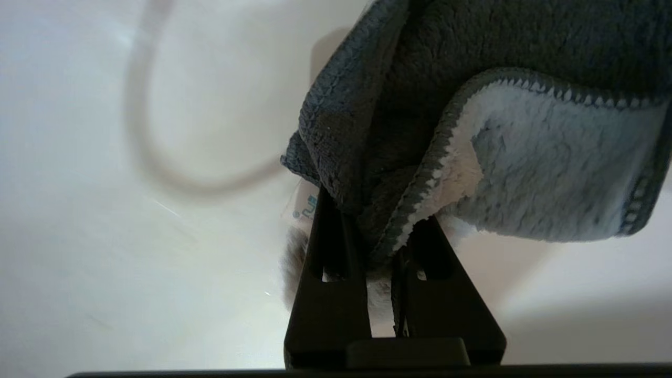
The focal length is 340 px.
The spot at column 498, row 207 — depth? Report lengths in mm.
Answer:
119 millimetres
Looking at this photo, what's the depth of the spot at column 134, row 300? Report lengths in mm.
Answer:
189 millimetres
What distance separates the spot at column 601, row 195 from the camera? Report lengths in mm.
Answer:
112 millimetres
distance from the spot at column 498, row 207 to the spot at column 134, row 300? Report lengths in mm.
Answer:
191 millimetres
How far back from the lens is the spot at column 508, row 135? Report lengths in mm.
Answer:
111 millimetres
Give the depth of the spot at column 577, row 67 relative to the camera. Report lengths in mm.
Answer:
106 millimetres
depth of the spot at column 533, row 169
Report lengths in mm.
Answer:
115 millimetres
